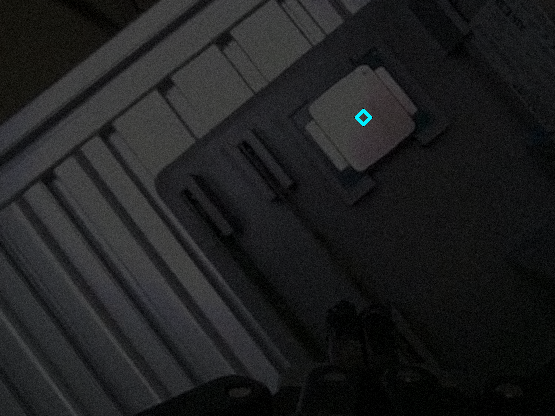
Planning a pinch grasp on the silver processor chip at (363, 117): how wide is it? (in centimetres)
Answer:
4.9 cm.
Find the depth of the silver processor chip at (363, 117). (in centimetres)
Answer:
28.2 cm.
